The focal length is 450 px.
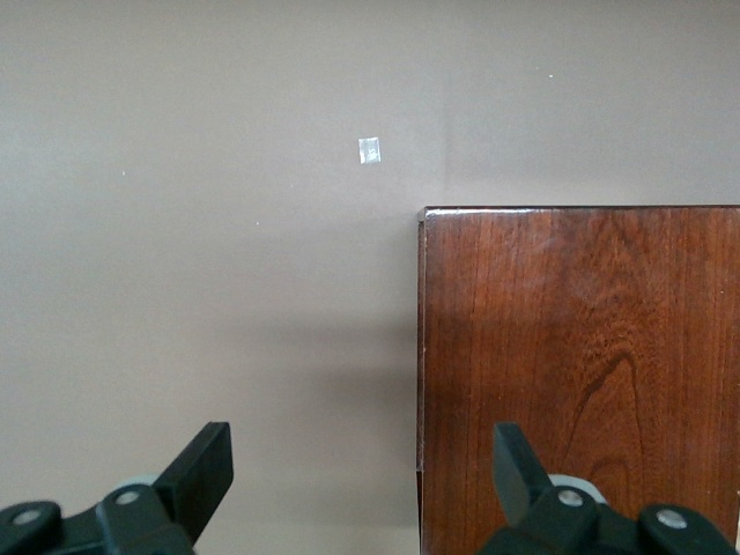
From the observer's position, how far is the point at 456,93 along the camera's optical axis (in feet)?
1.735

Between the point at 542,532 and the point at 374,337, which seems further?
the point at 374,337

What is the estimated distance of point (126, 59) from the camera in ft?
1.784

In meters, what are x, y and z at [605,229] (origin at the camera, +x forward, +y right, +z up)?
(0.337, 0.175, 0.040)

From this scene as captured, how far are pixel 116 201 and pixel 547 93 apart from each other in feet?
1.796

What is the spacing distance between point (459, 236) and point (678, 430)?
0.235 m

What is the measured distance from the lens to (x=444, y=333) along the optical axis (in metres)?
0.354

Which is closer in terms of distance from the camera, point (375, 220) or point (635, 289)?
point (635, 289)

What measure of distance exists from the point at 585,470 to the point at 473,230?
0.217 metres

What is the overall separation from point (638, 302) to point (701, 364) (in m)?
0.071

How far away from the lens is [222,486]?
5.77 inches

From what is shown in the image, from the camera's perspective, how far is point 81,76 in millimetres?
549

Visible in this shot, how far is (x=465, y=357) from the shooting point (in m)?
0.356

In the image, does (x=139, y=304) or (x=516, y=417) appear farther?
(x=139, y=304)

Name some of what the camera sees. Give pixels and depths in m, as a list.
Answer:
- box [578, 371]: 0.353 m

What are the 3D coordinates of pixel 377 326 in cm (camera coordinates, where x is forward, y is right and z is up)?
(56.9, 0.5, -5.6)

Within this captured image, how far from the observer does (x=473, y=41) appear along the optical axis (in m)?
0.520

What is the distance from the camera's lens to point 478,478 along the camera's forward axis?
1.212 feet
